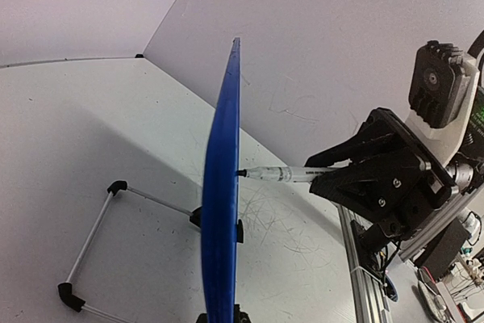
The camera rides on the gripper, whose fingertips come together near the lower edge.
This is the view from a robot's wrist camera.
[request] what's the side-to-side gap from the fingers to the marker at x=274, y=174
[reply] 2.9 centimeters right
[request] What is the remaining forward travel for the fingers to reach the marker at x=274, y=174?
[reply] Approximately 8.8 centimeters
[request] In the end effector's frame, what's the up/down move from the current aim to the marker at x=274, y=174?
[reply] 2.1 centimeters up
